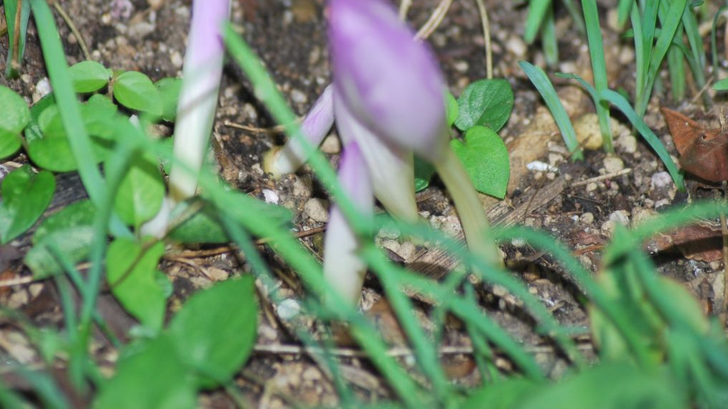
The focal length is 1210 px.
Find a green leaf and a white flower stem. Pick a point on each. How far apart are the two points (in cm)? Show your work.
Green leaf: pixel (217, 330), depth: about 32.2 cm
White flower stem: pixel (467, 206), depth: about 36.4 cm
Gap across the image: about 7.7 cm
Depth gap = 36.4 - 32.2 = 4.2 cm
Total distance = sqrt(gap across the image^2 + depth gap^2) = sqrt(7.7^2 + 4.2^2) = 8.8 cm
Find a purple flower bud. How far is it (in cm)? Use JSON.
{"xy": [199, 72], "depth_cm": 35.3}
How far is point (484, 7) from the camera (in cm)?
46.7
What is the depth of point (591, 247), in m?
0.391
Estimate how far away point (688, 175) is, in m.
0.413
